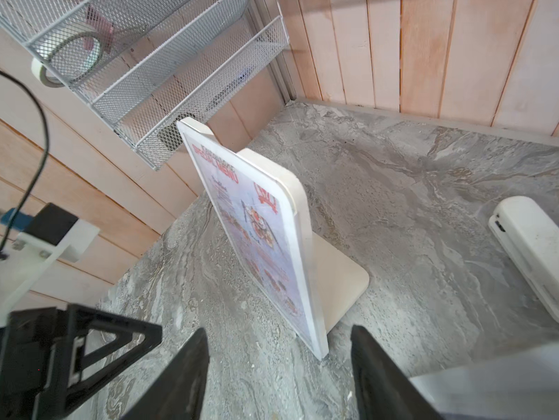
Operator: How far does the white stapler-like case @ [555, 262] lie from the point of view of this shot?
Robot: about 19.0 cm
Operator: Give the depth of the surface at [545, 62] relative to the camera.
Robot: about 26.3 cm
Operator: Which is more close to camera, the surface at [536, 263] or the surface at [405, 116]?
Robot: the surface at [536, 263]
Operator: Check whether the distance from the camera to the surface at [416, 120] is below 63 cm. Answer yes or no.
Robot: yes
Operator: what depth is the surface at [30, 163] at
Robot: about 36.3 cm
